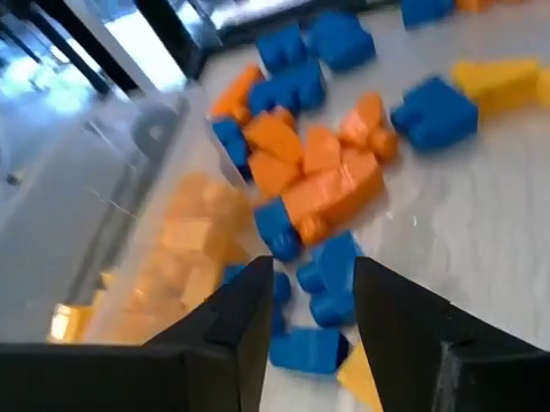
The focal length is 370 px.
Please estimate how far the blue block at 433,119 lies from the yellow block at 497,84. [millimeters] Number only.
62
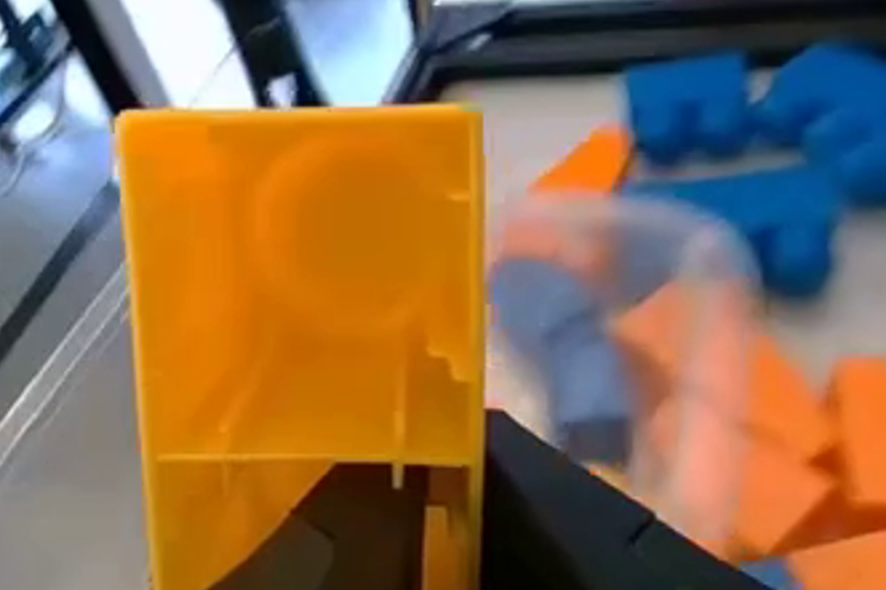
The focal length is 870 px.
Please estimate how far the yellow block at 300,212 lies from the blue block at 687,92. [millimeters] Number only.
436
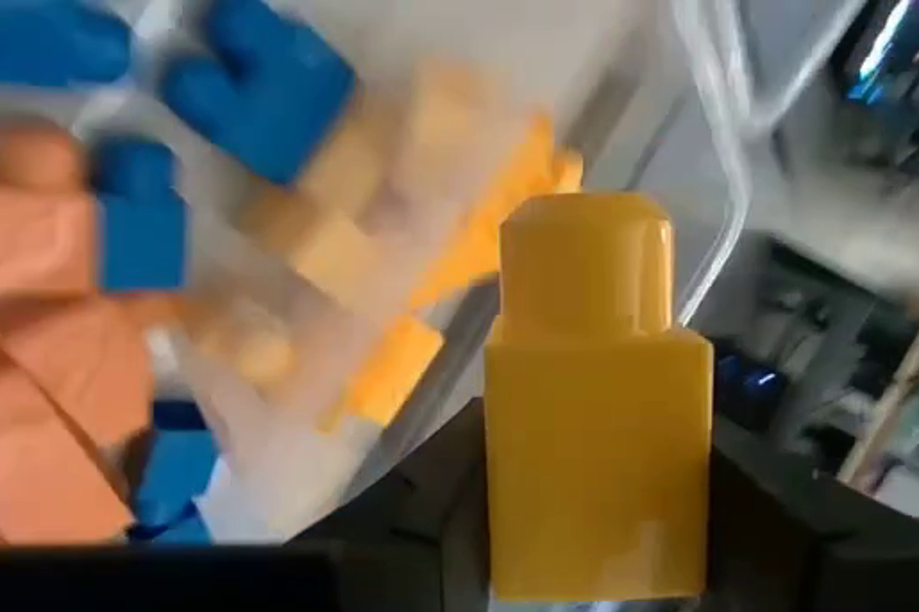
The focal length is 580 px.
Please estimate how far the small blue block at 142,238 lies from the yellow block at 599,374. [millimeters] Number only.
222
